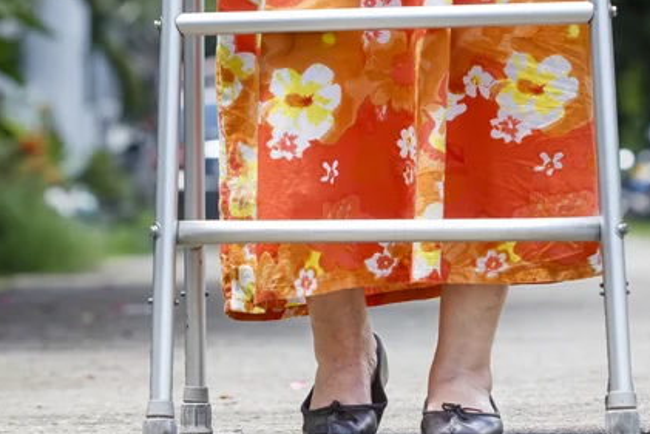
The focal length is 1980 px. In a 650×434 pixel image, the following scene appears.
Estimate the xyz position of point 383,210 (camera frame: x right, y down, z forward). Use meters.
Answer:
(0.10, -0.01, 3.27)

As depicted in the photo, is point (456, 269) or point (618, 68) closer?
point (456, 269)

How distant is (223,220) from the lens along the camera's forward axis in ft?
10.5

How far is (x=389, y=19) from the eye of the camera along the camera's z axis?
3.01 meters

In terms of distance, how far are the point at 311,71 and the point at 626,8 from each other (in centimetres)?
2535

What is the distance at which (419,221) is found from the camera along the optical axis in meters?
3.02

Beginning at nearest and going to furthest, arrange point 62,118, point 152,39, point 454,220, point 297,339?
point 454,220 → point 297,339 → point 62,118 → point 152,39

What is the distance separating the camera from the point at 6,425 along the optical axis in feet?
12.1

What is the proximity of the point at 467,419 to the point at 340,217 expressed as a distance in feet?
1.27

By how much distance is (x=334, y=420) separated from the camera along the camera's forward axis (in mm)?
3282

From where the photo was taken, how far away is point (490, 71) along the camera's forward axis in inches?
129

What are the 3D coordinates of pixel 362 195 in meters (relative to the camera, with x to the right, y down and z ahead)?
(0.06, -0.04, 3.25)

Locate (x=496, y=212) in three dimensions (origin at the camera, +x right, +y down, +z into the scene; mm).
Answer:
(284, -8, 3283)

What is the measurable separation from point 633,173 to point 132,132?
913cm

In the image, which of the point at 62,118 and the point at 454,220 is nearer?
the point at 454,220

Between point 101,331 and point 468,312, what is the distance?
3.50 meters

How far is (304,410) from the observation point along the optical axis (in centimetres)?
337

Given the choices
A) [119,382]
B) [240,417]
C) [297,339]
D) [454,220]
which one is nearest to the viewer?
[454,220]

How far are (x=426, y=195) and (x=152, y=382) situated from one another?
53 centimetres

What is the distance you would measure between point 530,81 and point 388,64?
0.24 metres

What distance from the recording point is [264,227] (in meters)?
3.05

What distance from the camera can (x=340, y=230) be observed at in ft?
9.90

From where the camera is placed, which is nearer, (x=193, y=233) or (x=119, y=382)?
(x=193, y=233)
